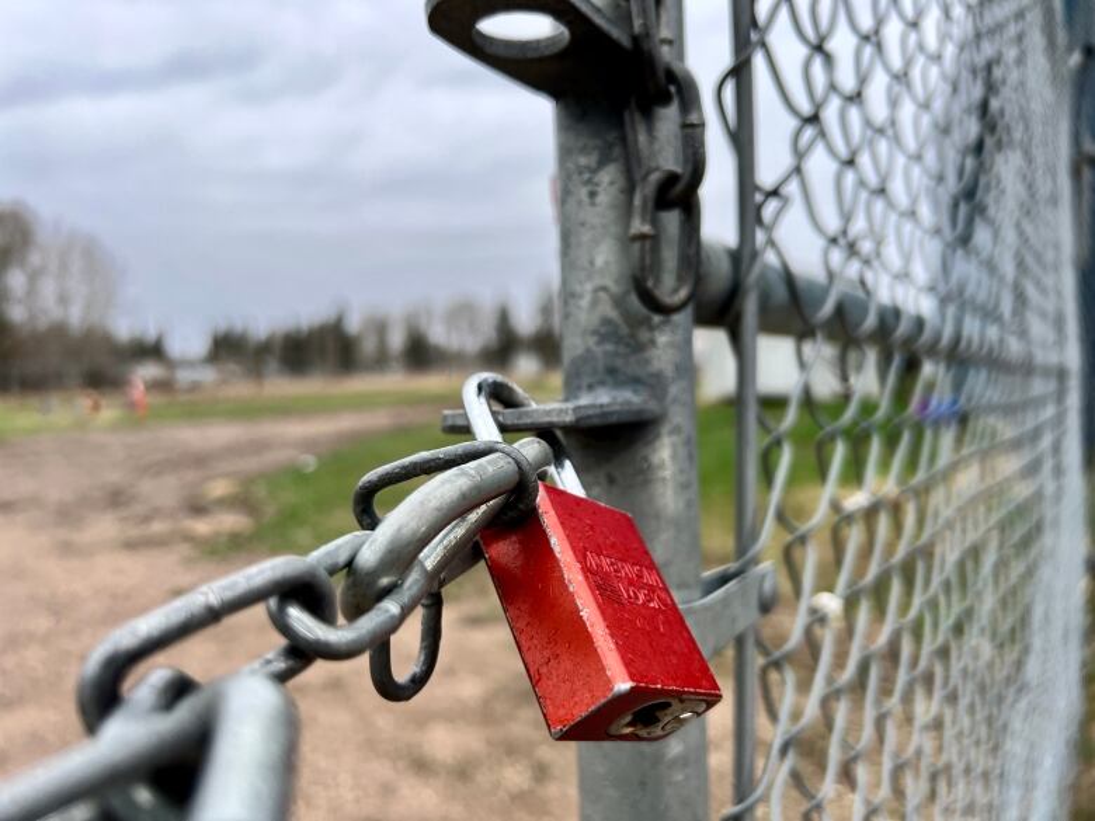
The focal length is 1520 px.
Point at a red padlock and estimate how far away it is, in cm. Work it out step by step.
Location: (590, 609)
Endpoints: (469, 379), (657, 736)
Span in pixels = sqrt((657 - 469)^2 + (736 - 379)^2) = 403 px
Real span ≈ 6.8 cm
Depth = focal length * real span / span in pixels = 1520 * 6.8 / 403 = 25.6 cm
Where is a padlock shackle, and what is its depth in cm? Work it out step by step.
Location: (492, 431)
Endpoints: (465, 379), (584, 489)
Span in pixels = sqrt((584 - 465)^2 + (489 - 379)^2) = 162 px
Real span ≈ 3.1 cm
Depth = focal length * real span / span in pixels = 1520 * 3.1 / 162 = 29.1 cm
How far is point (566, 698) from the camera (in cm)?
25.0
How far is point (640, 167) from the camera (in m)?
0.311
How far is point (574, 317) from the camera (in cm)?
32.6
